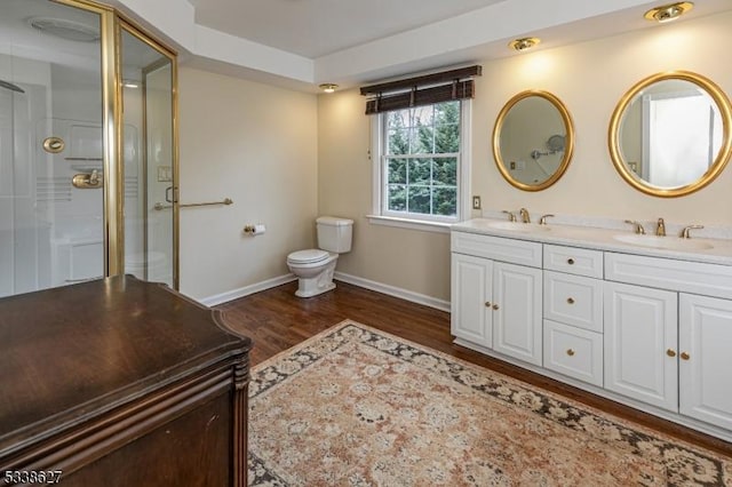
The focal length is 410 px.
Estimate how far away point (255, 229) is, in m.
4.14
